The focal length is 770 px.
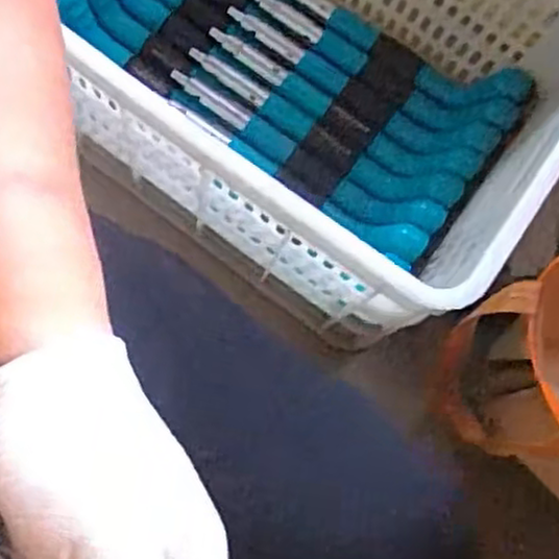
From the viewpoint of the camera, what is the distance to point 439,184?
799mm

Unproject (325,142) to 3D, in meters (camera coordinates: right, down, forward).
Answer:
(0.049, -0.151, 0.834)

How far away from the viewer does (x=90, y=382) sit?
23.7 centimetres

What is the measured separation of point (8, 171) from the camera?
0.833 ft

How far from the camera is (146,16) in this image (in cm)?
82.9

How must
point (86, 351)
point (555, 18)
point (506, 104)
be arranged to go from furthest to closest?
point (506, 104)
point (555, 18)
point (86, 351)

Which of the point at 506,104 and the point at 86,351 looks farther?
the point at 506,104

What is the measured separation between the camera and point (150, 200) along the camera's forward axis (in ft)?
2.60

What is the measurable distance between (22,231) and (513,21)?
668 millimetres

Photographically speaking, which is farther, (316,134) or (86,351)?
(316,134)

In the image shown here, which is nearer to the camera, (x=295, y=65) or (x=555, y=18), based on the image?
(x=555, y=18)

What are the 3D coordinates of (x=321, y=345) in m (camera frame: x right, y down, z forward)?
(0.041, 0.064, 0.784)

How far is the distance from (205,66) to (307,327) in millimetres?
312

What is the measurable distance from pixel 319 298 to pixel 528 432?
21.9 cm

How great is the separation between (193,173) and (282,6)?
302 millimetres

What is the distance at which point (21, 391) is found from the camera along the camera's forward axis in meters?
0.23

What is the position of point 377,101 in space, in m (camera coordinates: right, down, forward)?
(0.107, -0.199, 0.851)

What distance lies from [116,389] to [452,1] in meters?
0.69

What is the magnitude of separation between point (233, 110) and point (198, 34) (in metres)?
0.10

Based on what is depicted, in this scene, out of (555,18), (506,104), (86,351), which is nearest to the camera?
(86,351)

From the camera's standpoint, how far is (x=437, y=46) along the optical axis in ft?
2.82

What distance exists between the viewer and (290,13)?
865 millimetres

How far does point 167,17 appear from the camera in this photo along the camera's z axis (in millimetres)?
841
